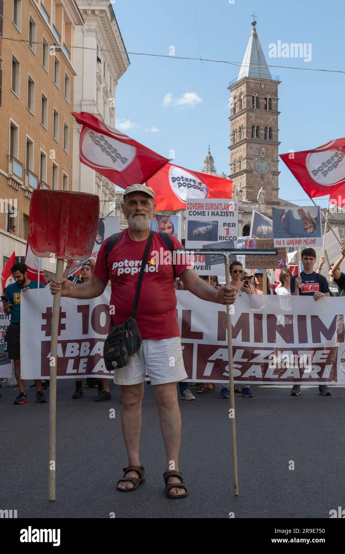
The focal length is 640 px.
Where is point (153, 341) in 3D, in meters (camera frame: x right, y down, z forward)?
(-0.13, 0.45, 4.46)

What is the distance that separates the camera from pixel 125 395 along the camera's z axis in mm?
4500

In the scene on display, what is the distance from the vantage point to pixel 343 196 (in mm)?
10883

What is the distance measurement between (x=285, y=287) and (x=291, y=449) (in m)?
6.46

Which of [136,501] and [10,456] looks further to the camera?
[10,456]

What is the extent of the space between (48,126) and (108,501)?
29.6 meters

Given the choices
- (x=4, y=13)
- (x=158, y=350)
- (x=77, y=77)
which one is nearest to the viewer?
(x=158, y=350)

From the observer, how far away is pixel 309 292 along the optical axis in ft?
30.7

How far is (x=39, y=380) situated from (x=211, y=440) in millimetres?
3576

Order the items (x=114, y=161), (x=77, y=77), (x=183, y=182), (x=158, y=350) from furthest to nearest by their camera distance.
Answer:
(x=77, y=77) > (x=183, y=182) > (x=114, y=161) > (x=158, y=350)

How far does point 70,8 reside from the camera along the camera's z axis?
3566 cm

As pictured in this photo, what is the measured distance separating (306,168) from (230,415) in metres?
7.48

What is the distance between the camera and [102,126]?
10.6 metres

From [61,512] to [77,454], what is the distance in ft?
5.20

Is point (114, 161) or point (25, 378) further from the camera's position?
point (114, 161)

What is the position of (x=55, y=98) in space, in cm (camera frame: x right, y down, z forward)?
(-601, -913, 3288)

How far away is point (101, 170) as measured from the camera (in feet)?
35.0

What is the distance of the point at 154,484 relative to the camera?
14.6 ft

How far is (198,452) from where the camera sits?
5.44 metres

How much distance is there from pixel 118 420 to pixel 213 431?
1.21 metres

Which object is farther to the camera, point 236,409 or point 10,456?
point 236,409

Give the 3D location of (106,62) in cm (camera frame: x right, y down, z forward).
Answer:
(-516, -1690, 5056)

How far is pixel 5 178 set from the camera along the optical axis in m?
24.6
